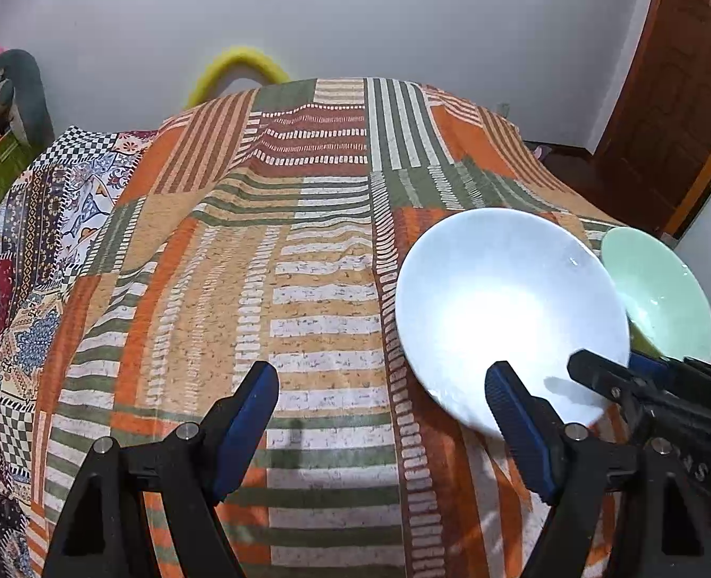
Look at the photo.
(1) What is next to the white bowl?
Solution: A pale green bowl is next to the white bowl.
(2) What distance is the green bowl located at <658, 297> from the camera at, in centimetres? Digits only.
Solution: 20.7
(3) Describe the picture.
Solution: Two black grippers reach over a striped, multicoloured cloth with a white bowl and a pale green bowl on it, with a grey wall and a brown door behind.
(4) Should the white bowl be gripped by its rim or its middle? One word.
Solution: Rim
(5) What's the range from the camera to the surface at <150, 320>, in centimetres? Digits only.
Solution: 21.0
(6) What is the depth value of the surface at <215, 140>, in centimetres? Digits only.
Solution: 43.2
